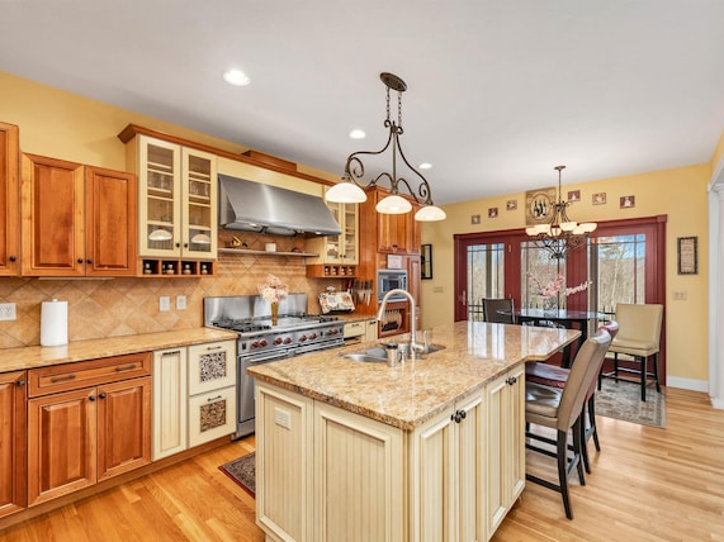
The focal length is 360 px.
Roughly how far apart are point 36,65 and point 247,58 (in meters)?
1.40

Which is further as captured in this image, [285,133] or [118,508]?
[285,133]

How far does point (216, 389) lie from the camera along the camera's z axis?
9.37 ft

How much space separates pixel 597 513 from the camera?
2087 millimetres

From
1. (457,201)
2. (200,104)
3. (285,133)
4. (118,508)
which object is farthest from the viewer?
(457,201)

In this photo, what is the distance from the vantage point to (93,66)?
2325mm

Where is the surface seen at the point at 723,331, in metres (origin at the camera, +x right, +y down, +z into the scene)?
(3.72, 0.62, 3.65)

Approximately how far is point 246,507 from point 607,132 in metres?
4.13

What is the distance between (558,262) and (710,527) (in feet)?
11.6

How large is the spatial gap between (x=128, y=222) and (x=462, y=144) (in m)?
3.02

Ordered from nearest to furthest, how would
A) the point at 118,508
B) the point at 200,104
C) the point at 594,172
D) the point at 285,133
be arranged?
the point at 118,508 < the point at 200,104 < the point at 285,133 < the point at 594,172

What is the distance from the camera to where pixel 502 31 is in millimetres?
1940

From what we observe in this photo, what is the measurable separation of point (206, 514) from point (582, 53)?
3.52 m

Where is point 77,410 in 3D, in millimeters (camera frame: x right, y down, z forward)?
(-1719, 848, 2187)

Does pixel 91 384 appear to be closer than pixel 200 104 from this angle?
Yes

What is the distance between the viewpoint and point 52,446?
211cm

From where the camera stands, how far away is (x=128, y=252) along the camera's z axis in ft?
8.81

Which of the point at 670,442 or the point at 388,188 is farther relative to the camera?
the point at 388,188

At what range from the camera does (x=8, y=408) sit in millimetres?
1971

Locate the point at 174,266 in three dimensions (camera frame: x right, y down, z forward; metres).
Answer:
(-1.57, -0.04, 3.01)

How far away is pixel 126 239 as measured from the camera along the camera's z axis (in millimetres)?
2669

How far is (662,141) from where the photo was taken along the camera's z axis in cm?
344

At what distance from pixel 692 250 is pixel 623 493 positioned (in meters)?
3.39
